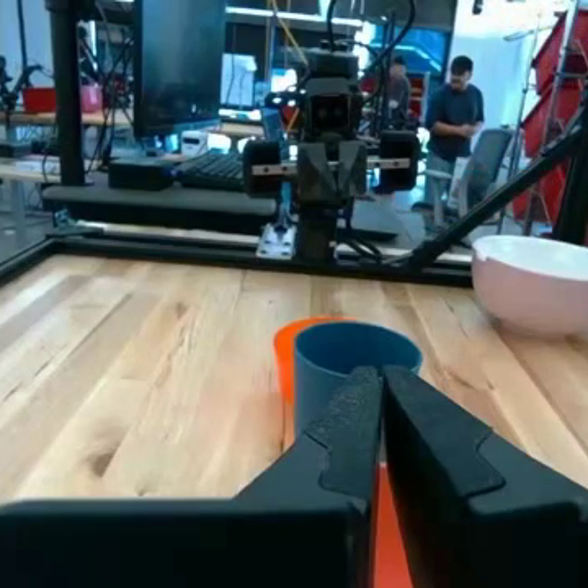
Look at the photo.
From the lens, the dark blue cup-like bowl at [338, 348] is about 36 cm away.
